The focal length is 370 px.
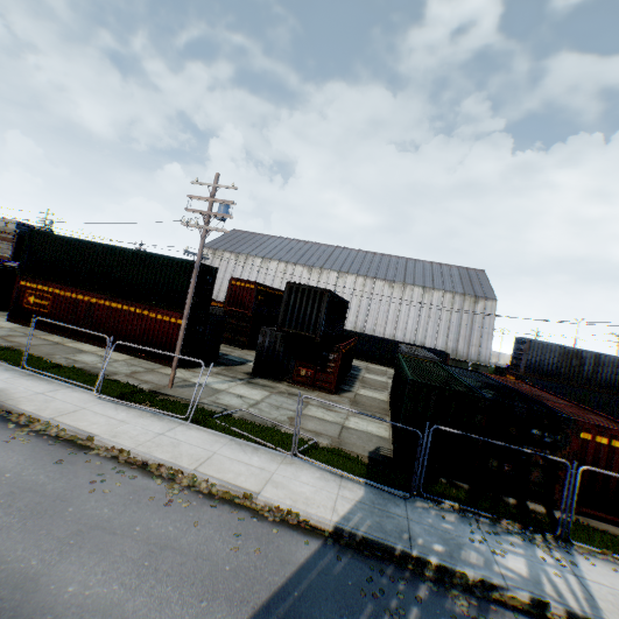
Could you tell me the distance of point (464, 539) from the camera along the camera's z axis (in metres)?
9.82

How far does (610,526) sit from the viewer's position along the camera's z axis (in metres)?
12.8

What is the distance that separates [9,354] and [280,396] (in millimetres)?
12540

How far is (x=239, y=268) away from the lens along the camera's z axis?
204ft

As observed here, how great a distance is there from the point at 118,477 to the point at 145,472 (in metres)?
0.68

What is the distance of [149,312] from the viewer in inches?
814

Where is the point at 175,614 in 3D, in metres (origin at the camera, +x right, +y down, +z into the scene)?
(-2.06, 4.64, 5.89)

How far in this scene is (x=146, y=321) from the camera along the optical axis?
815 inches

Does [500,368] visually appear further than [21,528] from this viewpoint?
Yes

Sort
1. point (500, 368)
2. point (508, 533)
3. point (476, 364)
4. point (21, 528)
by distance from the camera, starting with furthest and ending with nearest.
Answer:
point (476, 364), point (500, 368), point (508, 533), point (21, 528)

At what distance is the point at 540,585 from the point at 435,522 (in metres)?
2.34

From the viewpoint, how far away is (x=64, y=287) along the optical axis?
21815 mm

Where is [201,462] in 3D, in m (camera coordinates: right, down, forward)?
(-3.02, 4.20, 10.45)

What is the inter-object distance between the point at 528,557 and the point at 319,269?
52.0 meters

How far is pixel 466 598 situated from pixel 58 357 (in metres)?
18.1

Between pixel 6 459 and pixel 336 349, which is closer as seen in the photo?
pixel 6 459

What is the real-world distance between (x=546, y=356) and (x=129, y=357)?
30.4 m

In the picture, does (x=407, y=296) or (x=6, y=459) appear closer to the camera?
(x=6, y=459)

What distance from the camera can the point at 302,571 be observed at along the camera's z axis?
7.53 meters

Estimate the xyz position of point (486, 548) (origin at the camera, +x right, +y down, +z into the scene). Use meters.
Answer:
(4.23, 5.73, 9.65)

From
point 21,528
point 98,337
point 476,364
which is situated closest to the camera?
point 21,528

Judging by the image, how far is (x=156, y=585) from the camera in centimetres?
632

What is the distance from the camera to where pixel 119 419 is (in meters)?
12.0
